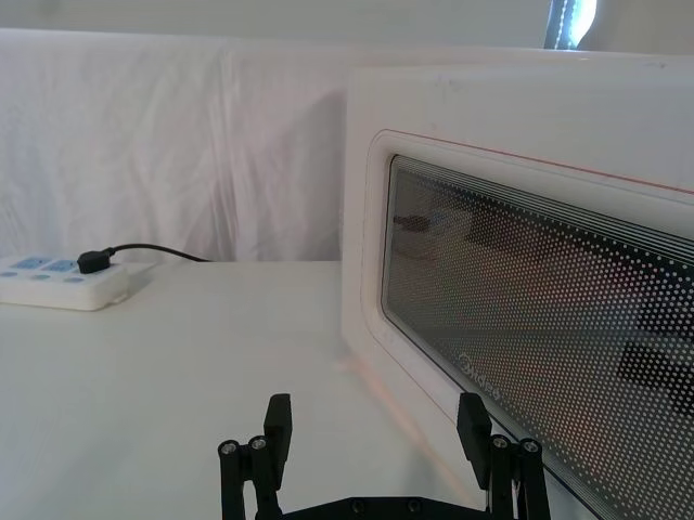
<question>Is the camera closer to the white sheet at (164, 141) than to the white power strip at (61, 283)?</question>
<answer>No.</answer>
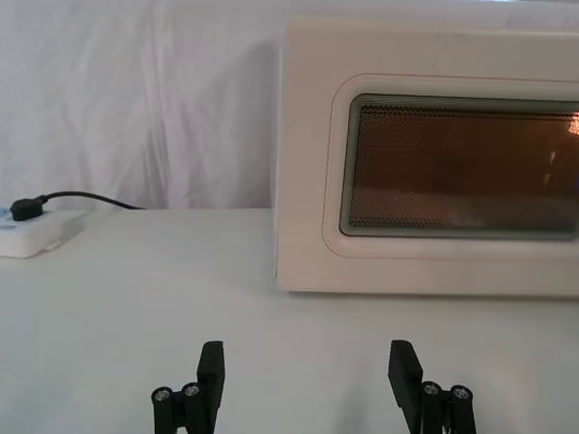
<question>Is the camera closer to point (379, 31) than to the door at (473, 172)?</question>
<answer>Yes.</answer>
